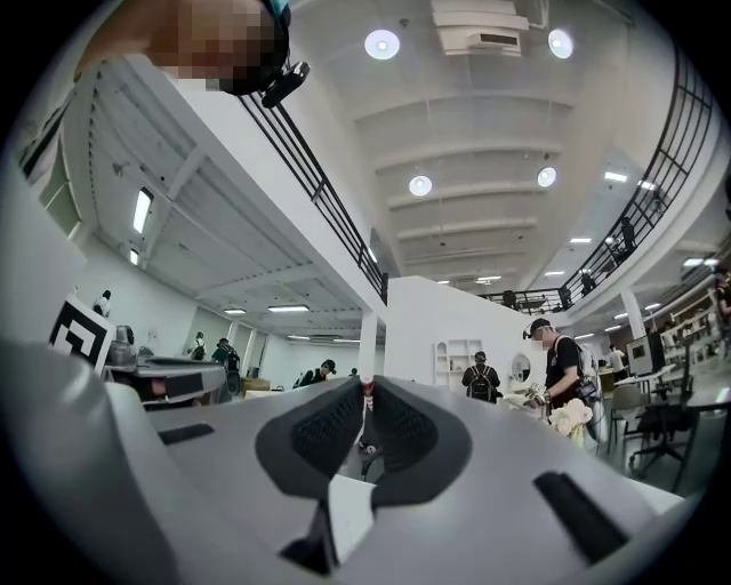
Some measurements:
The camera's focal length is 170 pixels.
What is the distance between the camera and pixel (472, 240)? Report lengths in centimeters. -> 652.5 centimeters
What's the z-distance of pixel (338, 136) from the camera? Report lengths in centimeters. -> 299.1 centimeters
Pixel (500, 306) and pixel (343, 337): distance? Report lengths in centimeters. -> 541.1 centimeters
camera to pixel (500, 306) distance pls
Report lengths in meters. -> 3.534 meters
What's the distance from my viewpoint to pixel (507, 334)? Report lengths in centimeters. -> 321.2 centimeters
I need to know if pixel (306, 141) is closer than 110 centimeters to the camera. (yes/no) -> no
